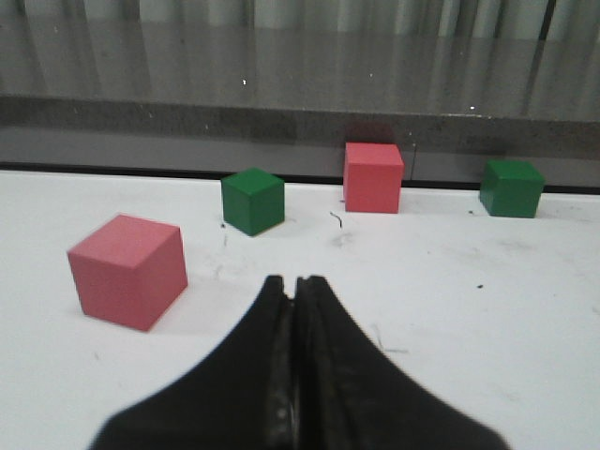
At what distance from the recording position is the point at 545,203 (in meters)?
0.546

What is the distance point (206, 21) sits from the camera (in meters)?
1.103

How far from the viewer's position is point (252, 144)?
565 mm

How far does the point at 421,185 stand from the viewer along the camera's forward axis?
1.910 feet

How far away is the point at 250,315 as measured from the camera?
0.322 feet

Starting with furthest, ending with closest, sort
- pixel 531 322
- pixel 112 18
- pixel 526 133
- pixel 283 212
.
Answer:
pixel 112 18
pixel 526 133
pixel 283 212
pixel 531 322

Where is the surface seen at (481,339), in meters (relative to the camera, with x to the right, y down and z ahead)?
(0.136, 0.102, 0.349)

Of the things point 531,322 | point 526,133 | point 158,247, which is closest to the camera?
point 158,247

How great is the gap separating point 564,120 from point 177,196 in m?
0.452

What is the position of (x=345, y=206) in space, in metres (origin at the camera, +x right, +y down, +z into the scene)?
(0.050, 0.003, 0.516)

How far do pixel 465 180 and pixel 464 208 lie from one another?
5.8 centimetres

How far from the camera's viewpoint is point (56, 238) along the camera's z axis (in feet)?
1.503

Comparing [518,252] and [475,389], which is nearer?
[475,389]

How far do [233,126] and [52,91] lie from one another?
22.8 cm

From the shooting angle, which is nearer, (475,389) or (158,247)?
(475,389)

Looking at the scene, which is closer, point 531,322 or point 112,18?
point 531,322

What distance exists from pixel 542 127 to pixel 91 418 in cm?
52.1

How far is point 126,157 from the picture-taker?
1.917 feet

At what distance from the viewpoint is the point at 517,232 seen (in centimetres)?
48.7

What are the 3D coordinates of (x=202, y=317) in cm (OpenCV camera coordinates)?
(-7.7, 8.9, 36.2)

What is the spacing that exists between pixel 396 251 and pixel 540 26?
2.950 feet

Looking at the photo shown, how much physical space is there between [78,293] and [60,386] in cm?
7.0

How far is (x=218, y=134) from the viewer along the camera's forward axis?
56.0 centimetres
